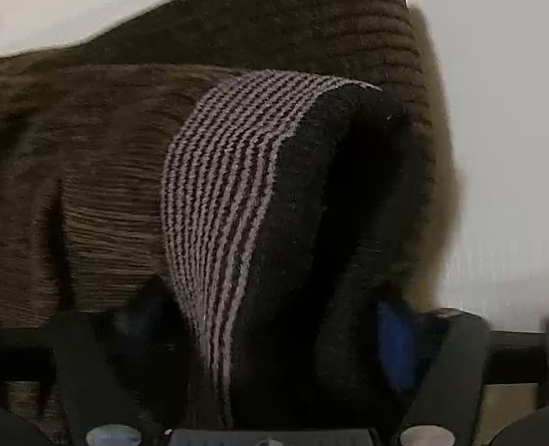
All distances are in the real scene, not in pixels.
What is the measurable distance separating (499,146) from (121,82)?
0.461 ft

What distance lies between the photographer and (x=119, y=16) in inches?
10.47

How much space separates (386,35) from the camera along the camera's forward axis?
0.154 meters

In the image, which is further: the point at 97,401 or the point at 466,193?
the point at 466,193

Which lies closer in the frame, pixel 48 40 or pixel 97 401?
pixel 97 401

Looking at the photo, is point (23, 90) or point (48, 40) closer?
point (23, 90)

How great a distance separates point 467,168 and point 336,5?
0.256ft

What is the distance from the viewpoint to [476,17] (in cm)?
19.7

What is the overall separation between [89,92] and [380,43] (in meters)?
0.110

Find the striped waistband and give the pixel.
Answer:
[234, 180]

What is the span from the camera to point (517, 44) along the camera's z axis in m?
0.189

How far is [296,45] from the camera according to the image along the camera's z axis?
0.162 metres

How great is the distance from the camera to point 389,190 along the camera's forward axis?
0.136 metres

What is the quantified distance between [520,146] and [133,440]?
6.80 inches

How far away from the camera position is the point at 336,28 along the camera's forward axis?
0.158 metres

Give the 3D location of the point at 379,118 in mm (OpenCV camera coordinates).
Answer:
(27, -26, 132)

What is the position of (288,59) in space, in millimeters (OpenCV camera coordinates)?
(4, -52, 163)

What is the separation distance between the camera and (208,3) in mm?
172
